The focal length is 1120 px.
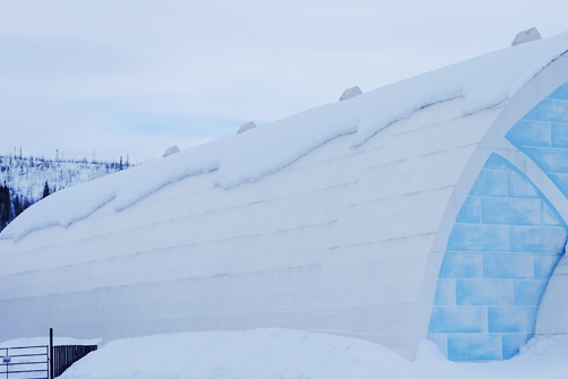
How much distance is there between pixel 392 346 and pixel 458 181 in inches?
167

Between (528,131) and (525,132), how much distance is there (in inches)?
4.6

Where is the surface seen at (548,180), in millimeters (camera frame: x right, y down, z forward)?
(6642, -236, 27830)

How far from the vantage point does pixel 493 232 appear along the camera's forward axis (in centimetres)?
2692

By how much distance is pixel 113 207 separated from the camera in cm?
4596

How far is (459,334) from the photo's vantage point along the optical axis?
26.1 m

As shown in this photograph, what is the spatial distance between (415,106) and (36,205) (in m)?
29.8

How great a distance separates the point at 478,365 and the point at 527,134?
6.16 meters

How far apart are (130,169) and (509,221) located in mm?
28702

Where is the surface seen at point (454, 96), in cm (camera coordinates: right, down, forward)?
(459, -251, 3009)

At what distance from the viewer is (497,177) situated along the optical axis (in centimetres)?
2722

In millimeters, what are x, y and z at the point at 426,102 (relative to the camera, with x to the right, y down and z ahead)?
(3969, -2445, 31281)

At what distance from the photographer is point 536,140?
27973mm

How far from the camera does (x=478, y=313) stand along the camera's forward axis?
2637cm

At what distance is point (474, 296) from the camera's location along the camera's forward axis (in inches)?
1040

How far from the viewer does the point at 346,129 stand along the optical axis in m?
34.5

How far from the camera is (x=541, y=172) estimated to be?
27.8m
